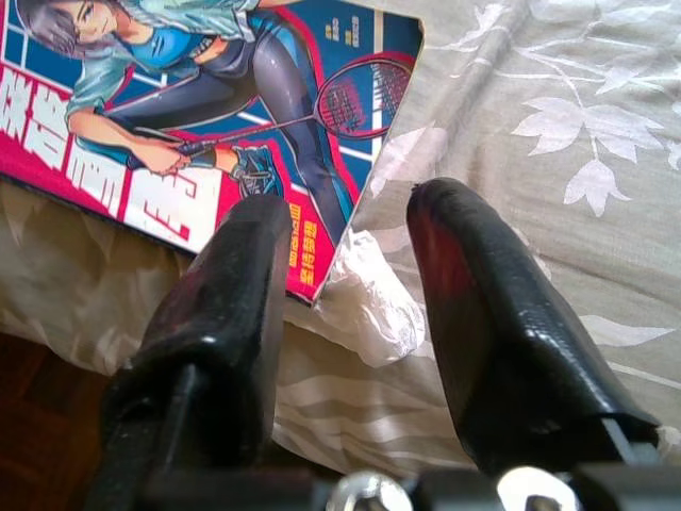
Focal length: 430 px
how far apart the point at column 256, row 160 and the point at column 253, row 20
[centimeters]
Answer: Around 7.5 cm.
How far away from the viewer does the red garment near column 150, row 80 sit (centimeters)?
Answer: I can't spot any red garment.
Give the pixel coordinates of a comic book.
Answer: column 213, row 116
